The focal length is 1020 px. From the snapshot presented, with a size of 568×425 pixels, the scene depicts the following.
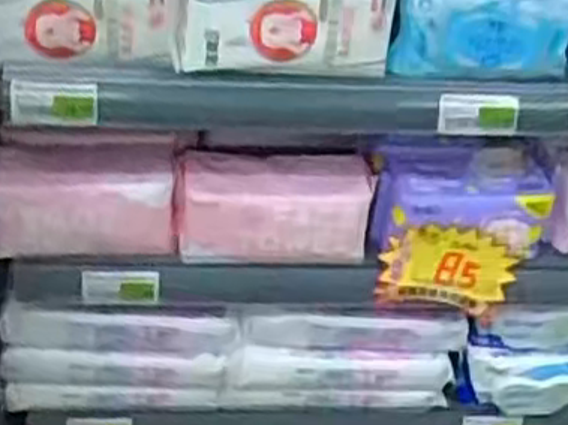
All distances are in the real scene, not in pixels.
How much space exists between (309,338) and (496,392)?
253 millimetres

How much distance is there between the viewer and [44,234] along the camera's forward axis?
1.064m

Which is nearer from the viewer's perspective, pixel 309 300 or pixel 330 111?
pixel 330 111

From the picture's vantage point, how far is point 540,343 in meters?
1.202

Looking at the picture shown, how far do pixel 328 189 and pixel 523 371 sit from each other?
355 millimetres

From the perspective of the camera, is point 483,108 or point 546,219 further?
point 546,219

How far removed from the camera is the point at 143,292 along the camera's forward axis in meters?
1.114

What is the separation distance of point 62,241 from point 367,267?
1.076 ft

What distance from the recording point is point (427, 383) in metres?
1.234

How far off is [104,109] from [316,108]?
20.2cm

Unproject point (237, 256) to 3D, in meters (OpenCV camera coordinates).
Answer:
(-0.050, 0.047, 1.091)

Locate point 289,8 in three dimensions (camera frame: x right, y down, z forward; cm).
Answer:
(0.5, -18.4, 90.9)

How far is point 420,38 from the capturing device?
97.1cm

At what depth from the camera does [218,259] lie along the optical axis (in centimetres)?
109.2

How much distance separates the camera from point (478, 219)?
1.086 meters

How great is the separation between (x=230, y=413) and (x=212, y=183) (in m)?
0.336

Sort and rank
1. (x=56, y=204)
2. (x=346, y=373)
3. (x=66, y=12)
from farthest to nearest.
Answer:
1. (x=346, y=373)
2. (x=56, y=204)
3. (x=66, y=12)

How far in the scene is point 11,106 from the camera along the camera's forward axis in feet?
3.106

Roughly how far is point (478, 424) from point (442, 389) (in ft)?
0.259

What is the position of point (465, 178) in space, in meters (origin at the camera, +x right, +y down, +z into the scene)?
(0.196, -0.036, 1.098)

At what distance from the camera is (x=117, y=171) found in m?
1.088

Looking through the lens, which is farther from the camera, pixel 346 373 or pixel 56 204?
pixel 346 373

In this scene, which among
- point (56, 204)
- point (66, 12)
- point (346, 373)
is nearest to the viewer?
point (66, 12)
